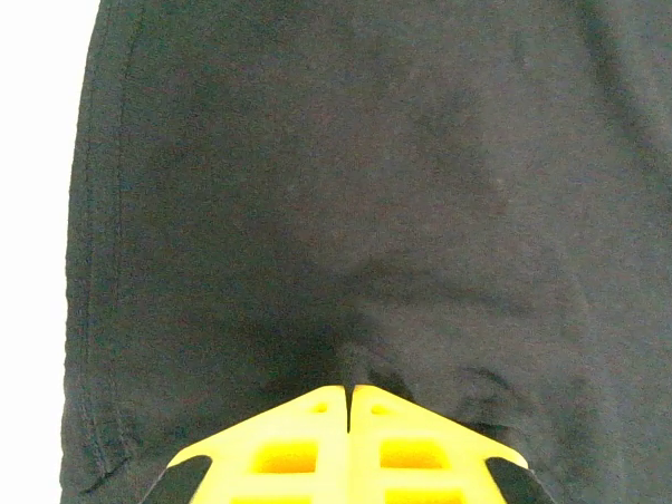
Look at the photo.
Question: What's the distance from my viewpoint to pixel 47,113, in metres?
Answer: The z-distance from the camera to pixel 47,113 is 0.112 metres.

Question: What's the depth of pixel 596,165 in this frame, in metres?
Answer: From the lens, pixel 596,165 is about 0.159 metres away.

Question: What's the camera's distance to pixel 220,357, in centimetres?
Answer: The camera sees pixel 220,357 at a depth of 12.8 centimetres.

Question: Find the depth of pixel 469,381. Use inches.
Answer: Looking through the camera, pixel 469,381 is about 6.0 inches away.

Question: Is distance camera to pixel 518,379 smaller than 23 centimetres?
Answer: Yes.

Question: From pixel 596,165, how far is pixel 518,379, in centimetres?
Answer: The actual distance between pixel 596,165 and pixel 518,379 is close to 8.4 centimetres.

